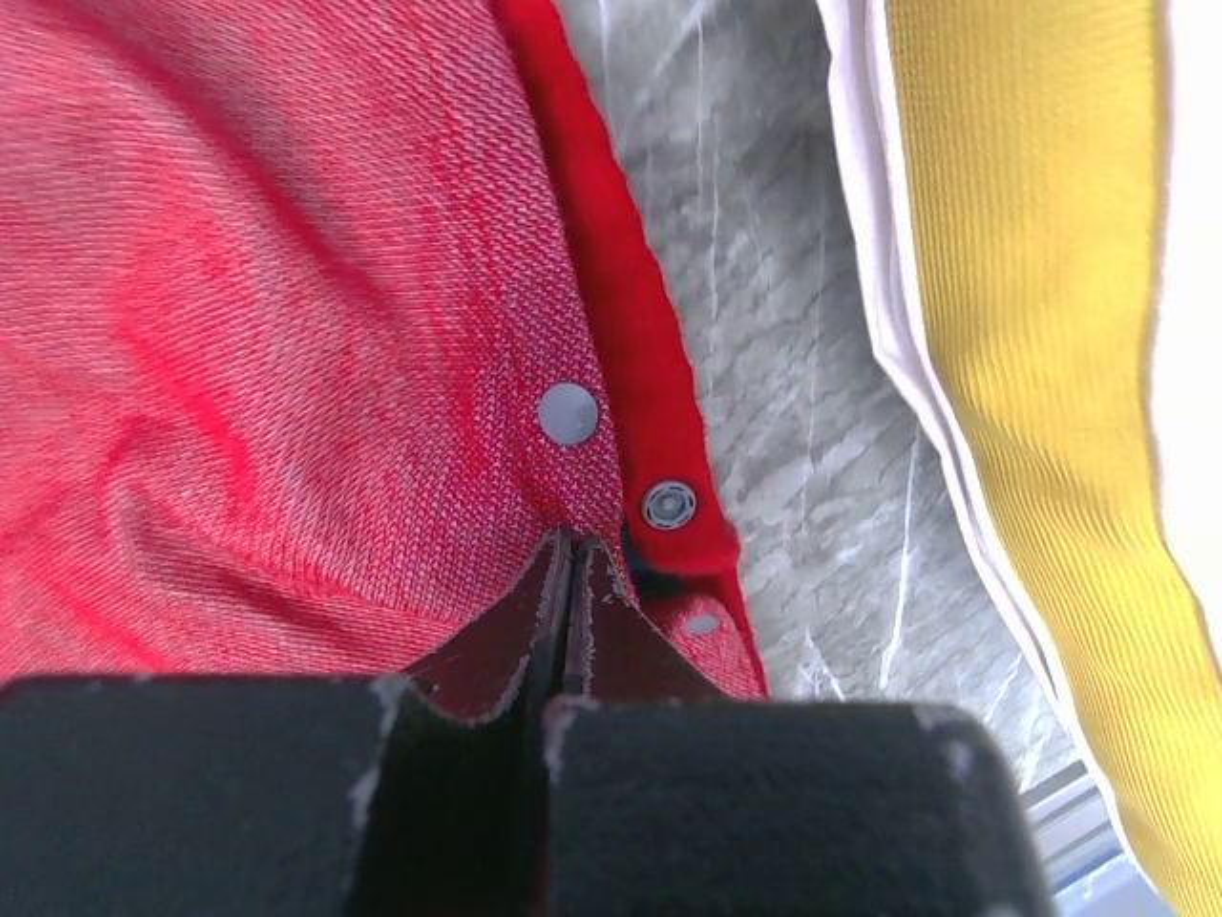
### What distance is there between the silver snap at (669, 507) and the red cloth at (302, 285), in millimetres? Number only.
92

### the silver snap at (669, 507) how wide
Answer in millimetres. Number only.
12

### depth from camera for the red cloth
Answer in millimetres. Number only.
158

